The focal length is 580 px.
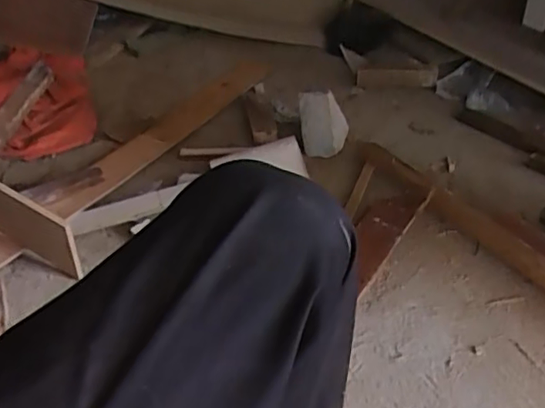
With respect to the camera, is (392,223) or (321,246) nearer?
(321,246)

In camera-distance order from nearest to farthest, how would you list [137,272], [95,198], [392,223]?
1. [137,272]
2. [392,223]
3. [95,198]

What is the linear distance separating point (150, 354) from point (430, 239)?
2.615 ft

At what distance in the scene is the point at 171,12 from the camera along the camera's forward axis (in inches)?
60.90

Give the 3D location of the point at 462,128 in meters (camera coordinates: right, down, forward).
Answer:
(0.438, -0.175, 1.312)

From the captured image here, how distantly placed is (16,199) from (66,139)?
1.377ft

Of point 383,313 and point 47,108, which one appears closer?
point 383,313

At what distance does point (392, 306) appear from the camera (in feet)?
2.96

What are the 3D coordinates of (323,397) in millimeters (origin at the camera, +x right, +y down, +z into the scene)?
(39, 147, 437)

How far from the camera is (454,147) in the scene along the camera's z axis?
130.6 cm

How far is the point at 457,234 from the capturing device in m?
1.01

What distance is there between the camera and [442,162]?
1.17 metres

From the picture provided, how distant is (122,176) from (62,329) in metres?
0.85

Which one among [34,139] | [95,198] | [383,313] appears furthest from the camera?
[34,139]

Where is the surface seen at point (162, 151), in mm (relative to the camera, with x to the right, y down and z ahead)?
(-234, -112, 1238)

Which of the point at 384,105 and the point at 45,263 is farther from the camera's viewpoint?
the point at 384,105

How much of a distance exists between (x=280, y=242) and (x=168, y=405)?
103mm

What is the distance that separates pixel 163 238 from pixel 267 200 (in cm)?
5.9

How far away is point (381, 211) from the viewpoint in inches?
39.77

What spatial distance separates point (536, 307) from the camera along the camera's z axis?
2.904ft

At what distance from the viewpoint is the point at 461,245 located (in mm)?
1001

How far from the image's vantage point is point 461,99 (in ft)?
4.46

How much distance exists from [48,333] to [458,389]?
63.2 cm
